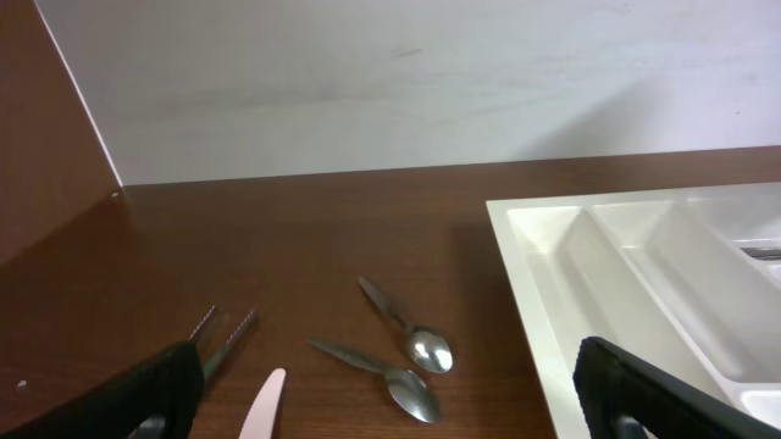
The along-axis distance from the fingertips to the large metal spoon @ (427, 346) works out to 15 centimeters.
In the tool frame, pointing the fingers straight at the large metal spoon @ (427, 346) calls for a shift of 3 centimeters right and 14 centimeters down.
